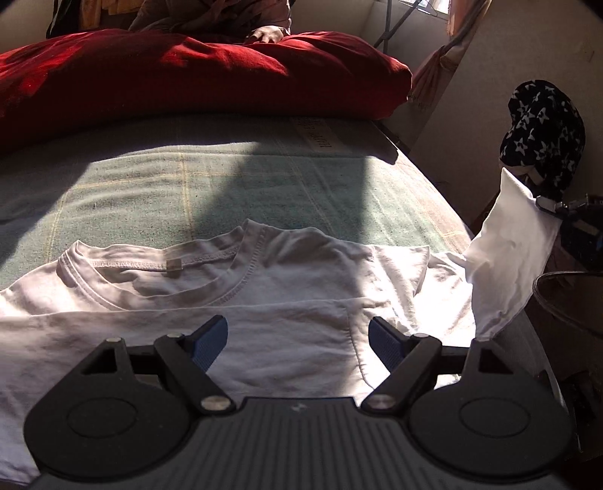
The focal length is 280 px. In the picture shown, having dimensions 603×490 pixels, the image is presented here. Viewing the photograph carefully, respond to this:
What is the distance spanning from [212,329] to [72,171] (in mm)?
333

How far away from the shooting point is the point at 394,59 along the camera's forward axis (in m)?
0.555

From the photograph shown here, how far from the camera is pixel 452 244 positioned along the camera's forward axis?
1.291ft

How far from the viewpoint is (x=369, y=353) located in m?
0.229

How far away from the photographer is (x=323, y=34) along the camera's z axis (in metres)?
0.611

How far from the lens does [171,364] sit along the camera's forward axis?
0.076m

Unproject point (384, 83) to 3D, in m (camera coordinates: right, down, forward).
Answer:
(0.196, -0.390, 0.535)

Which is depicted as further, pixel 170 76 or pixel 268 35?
pixel 268 35

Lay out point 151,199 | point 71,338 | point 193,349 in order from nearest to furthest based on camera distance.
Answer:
point 193,349, point 71,338, point 151,199

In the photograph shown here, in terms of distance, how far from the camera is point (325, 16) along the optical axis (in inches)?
64.03

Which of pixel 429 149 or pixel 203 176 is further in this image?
pixel 429 149

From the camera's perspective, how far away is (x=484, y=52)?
0.950 meters

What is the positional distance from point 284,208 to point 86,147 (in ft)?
1.032

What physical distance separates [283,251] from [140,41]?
0.459 metres

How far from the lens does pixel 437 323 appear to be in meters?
0.281

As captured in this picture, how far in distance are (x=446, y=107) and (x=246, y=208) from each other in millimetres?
1552

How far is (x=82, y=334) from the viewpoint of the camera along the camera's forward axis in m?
0.159

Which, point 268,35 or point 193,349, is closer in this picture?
point 193,349

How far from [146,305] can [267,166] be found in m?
0.252

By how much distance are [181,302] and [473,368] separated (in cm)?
20.3

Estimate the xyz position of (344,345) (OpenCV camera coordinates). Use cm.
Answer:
(3.9, 7.7, 22.7)

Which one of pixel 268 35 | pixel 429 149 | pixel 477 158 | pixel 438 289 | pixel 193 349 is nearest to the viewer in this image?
pixel 193 349

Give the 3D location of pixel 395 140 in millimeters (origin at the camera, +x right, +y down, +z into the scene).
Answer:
(683, -806, 1789)
